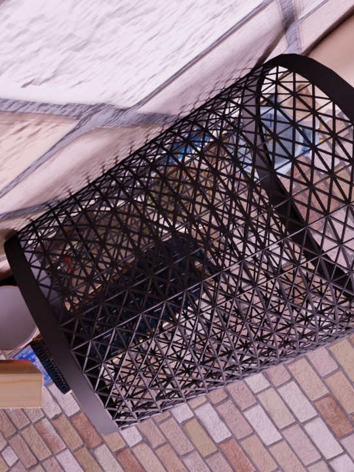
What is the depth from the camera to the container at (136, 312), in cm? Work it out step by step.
Opposite edges: (34, 267), (219, 268)
True span parallel to the image plane ≈ 20.7 cm
Span in pixels = sqrt((219 - 34)^2 + (268 - 267)^2) = 185 px
Focal length ≈ 600 px
Depth = focal length * true span / span in pixels = 600 * 20.7 / 185 = 67.1 cm
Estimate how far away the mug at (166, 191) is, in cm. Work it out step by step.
Opposite edges: (85, 205), (226, 180)
True span parallel to the image plane ≈ 15.0 cm
Span in pixels = sqrt((226 - 85)^2 + (205 - 180)^2) = 143 px
Depth = focal length * true span / span in pixels = 600 * 15.0 / 143 = 62.9 cm
